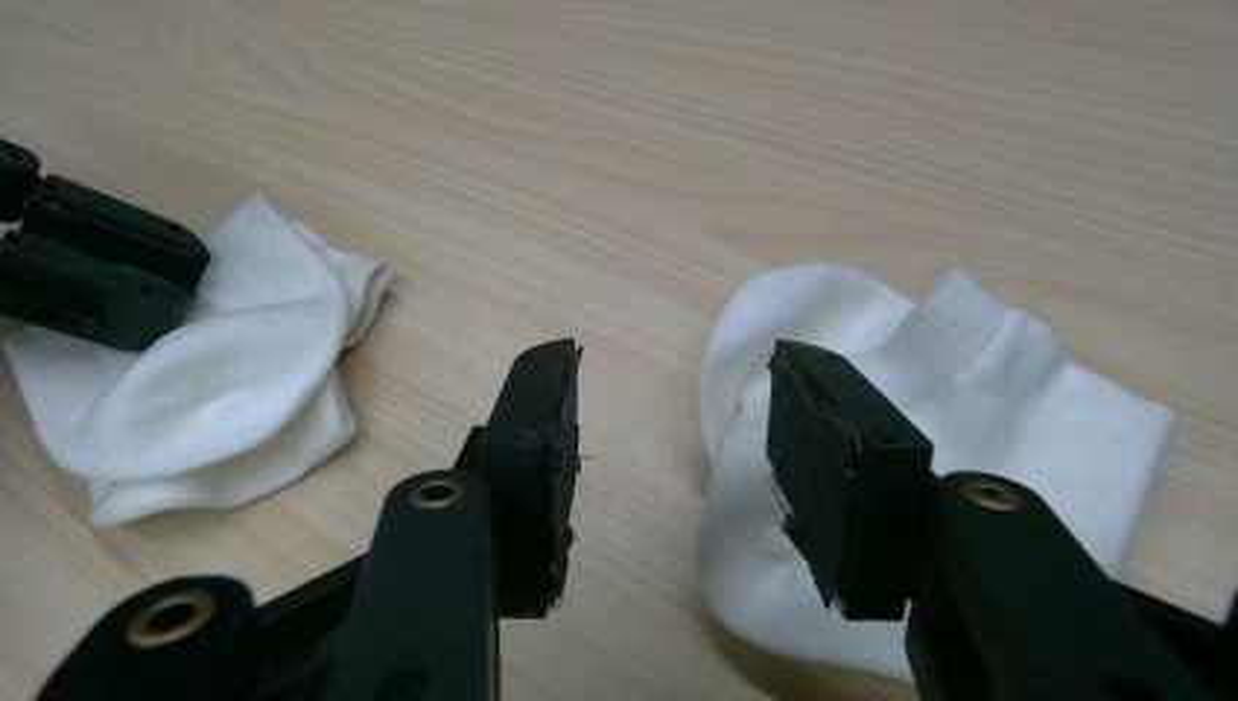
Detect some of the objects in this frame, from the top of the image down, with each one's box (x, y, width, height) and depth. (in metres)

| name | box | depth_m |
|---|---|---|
| white sock | [6, 196, 385, 327] | 0.154 |
| white sock | [701, 266, 473, 412] | 0.133 |

